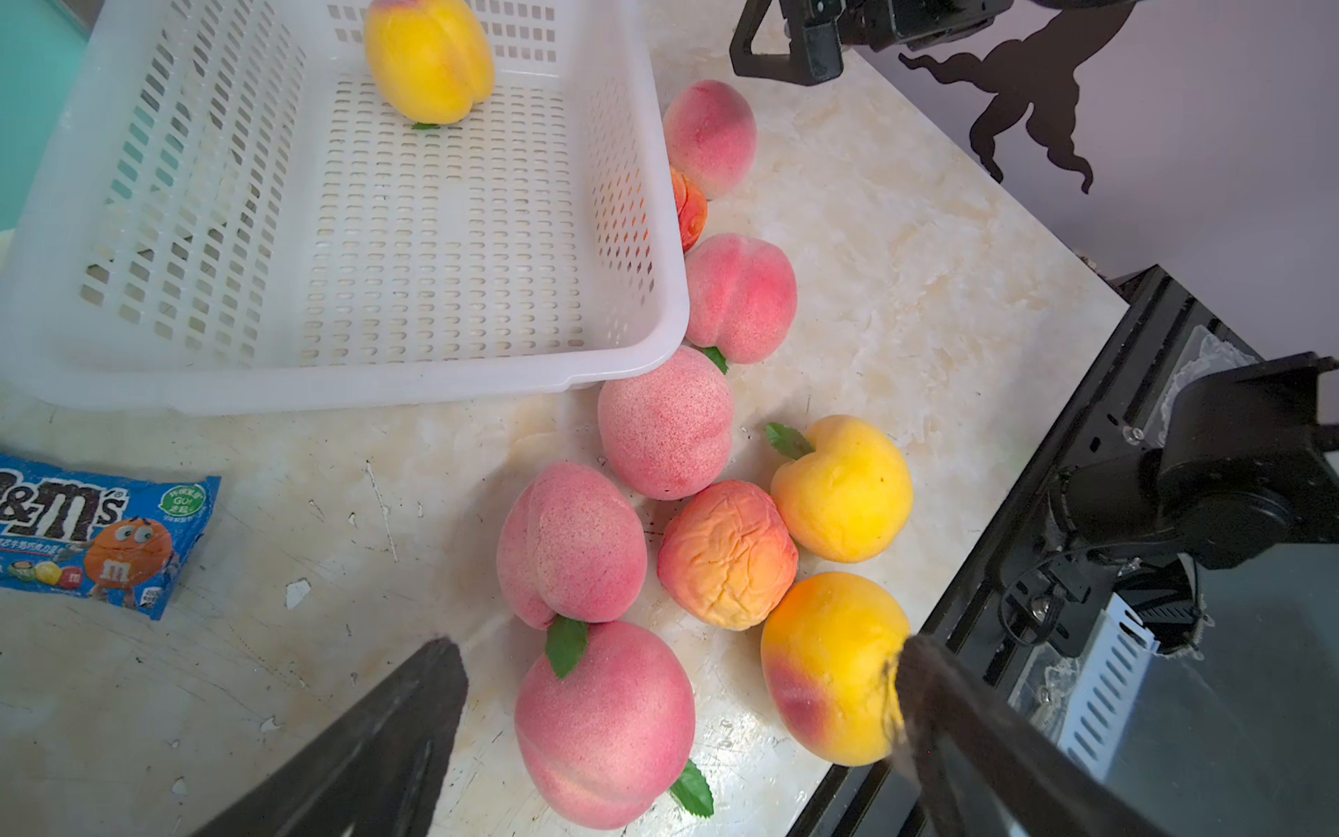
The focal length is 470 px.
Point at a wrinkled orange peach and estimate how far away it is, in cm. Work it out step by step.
Pixel: (727, 559)
Edge pixels: (681, 606), (777, 510)
Size in the image = √((777 − 681)² + (606 − 510)²) = 136 px
Actual size ≈ 6.7 cm
Distance = focal length × actual size / size in the image = 470 × 6.7 / 136 = 23.2 cm
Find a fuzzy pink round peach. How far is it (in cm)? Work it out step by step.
Pixel: (574, 542)
Edge pixels: (496, 551), (643, 535)
Size in the image = √((643 − 496)² + (551 − 535)²) = 148 px
Actual size ≈ 7.0 cm
Distance = focal length × actual size / size in the image = 470 × 7.0 / 148 = 22.2 cm
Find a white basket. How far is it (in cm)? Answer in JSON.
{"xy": [267, 251], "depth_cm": 28.3}
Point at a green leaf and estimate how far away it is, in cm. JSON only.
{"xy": [565, 649], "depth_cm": 19.9}
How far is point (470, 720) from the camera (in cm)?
24.0
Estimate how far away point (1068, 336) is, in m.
0.436
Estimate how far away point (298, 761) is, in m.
0.063
